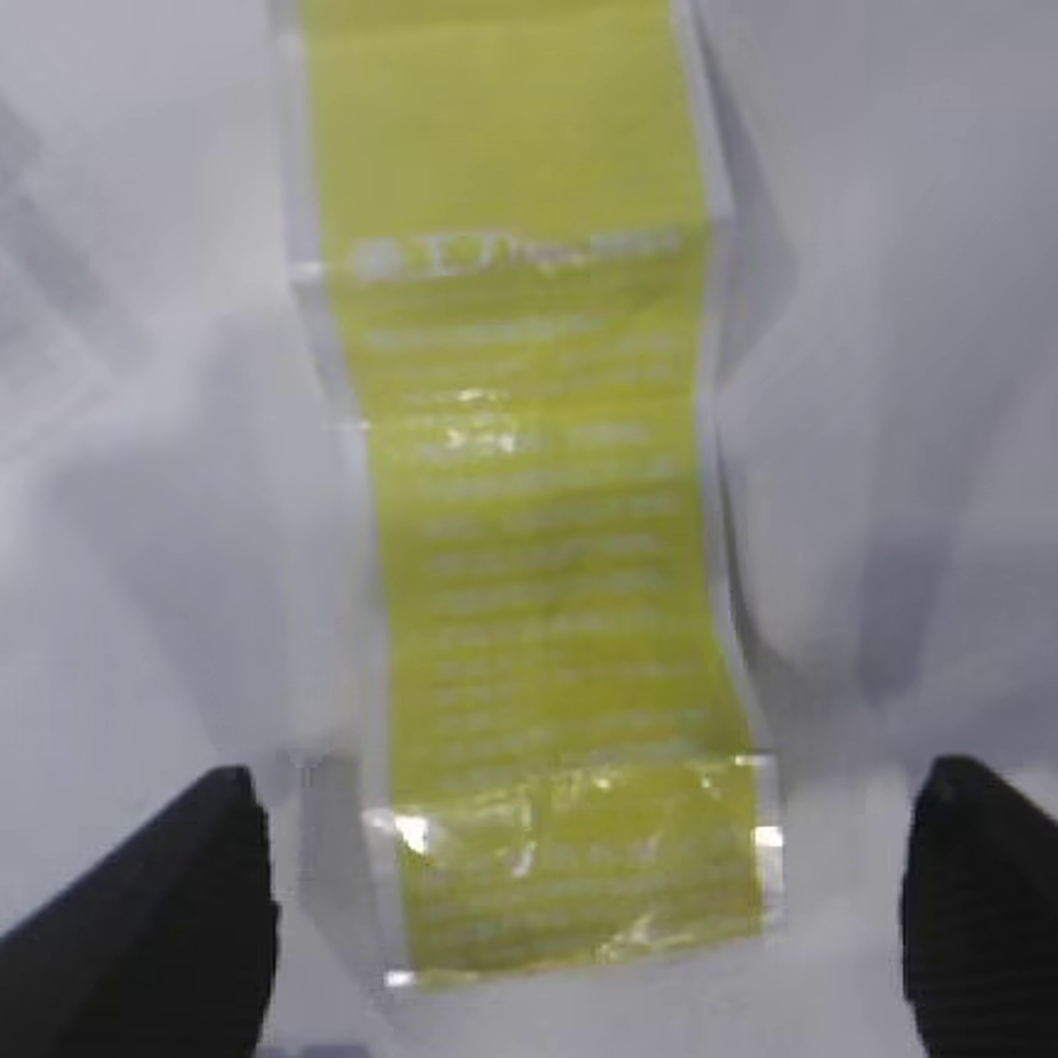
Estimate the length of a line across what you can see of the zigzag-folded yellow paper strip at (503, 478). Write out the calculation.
True size ≈ 3.3 cm
Opposite edges: (375, 493), (698, 457)
Apparent size = sqrt((698 - 375)^2 + (493 - 457)^2) = 325 px
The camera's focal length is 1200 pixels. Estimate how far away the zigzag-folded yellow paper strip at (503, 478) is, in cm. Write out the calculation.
Distance = focal length * true size / apparent size = 1200 * 3.3 / 325 = 12.2 cm
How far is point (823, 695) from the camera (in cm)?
13.5
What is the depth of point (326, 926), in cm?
13.5
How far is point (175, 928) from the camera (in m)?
0.093
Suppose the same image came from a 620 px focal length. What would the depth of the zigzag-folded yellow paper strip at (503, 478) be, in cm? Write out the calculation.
Distance = focal length * true size / apparent size = 620 * 3.3 / 325 = 6.3 cm
